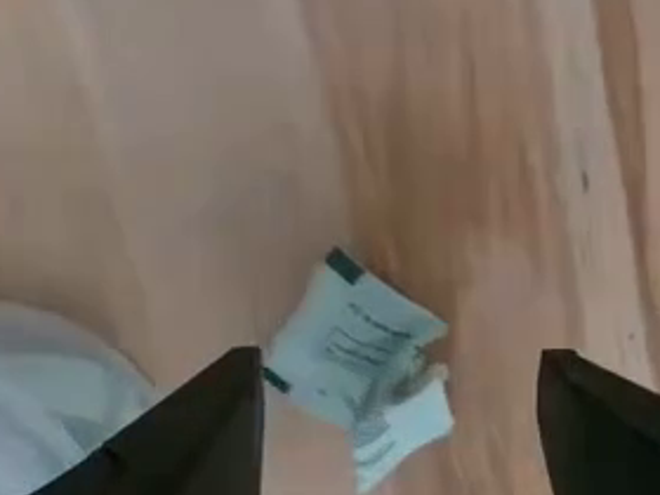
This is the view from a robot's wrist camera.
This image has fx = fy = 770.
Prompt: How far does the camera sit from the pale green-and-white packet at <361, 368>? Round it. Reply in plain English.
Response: The distance between the lens and the pale green-and-white packet at <361, 368> is 0.13 m.

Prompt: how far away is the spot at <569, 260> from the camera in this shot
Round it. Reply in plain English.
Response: Along the camera's viewing axis, the spot at <569, 260> is 0.12 m out.

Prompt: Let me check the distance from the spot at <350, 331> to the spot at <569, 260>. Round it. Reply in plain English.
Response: distance from the spot at <350, 331> to the spot at <569, 260> is roughly 0.04 m

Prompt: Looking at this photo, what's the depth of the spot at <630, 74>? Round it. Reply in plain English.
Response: From the viewpoint of this photo, the spot at <630, 74> is 0.11 m away.

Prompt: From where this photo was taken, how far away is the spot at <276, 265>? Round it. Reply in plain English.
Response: The distance between the lens and the spot at <276, 265> is 0.13 m.

